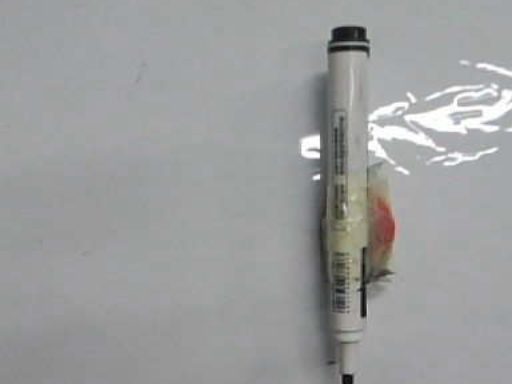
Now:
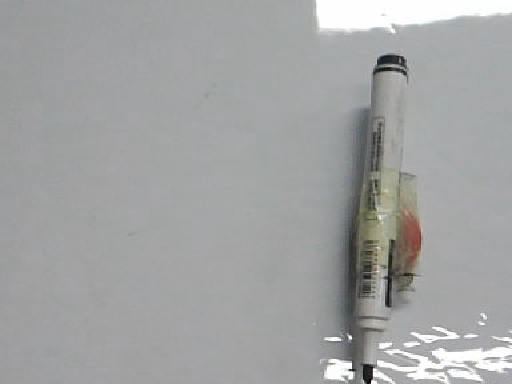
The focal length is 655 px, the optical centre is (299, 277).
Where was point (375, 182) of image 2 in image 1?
[341, 187]
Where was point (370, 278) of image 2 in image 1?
[343, 292]
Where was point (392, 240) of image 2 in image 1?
[364, 248]
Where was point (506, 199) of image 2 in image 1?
[482, 166]
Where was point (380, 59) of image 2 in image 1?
[336, 32]
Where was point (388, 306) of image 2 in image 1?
[364, 316]
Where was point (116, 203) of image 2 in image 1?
[58, 221]
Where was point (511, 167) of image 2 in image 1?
[488, 128]
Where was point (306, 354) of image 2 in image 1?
[284, 353]
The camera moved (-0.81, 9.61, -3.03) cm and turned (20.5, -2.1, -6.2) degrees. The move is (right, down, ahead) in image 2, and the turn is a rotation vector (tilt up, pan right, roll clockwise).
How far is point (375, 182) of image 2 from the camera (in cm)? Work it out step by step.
Match in image 1: (341, 187)
Lens distortion: small
Corrected for the turn = (341, 187) rotated by (-20.5, 2.1, 6.2) degrees = (363, 431)
Shift in y = 431 - 182 = 249 px
Pixels from centre = 431 - 277 = 154 px
Depth = (focal length · move down - pixels from centre · move ahead) / shift = (655 · 9.61 - 154 · (-3.03)) / 249 = (6294.55 - (-466.62)) / 249 = 6761.17 / 249 = 27.2 cm
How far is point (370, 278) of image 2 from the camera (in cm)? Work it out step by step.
Match in image 1: (343, 292)
Lens distortion: small
Corrected for the turn = (343, 292) rotated by (-20.5, 2.1, 6.2) degrees = (356, 546)
Shift in y = 546 - 278 = 268 px
Pixels from centre = 546 - 277 = 269 px
Depth = (focal length · move down - pixels from centre · move ahead) / shift = (655 · 9.61 - 269 · (-3.03)) / 268 = (6294.55 - (-815.07)) / 268 = 7109.62 / 268 = 26.5 cm
